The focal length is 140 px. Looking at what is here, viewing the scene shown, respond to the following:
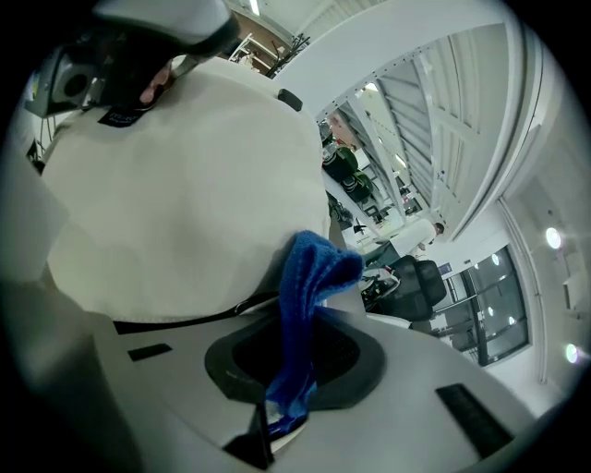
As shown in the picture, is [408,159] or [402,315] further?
[408,159]

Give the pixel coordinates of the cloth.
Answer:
(309, 278)

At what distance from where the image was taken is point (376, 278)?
0.81 m

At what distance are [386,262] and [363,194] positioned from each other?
1.61 m

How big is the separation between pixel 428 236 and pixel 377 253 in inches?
38.22

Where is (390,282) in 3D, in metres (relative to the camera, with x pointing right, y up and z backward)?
(0.615, -0.307, -0.823)

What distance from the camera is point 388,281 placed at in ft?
2.69

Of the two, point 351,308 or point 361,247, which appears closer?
point 351,308

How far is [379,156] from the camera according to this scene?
0.75 meters

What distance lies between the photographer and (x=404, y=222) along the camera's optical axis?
1.69 meters

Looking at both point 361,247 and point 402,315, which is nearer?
point 402,315

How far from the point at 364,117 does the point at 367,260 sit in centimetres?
257.5

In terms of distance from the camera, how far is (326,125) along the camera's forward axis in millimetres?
621

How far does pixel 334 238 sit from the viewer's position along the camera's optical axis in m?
0.51

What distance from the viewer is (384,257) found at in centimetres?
228.9

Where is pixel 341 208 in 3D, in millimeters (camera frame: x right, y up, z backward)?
(515, 351, -1651)

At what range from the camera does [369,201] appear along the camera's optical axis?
1.39 metres

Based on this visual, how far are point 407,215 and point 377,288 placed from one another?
1332 millimetres

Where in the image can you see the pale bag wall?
(186, 186)
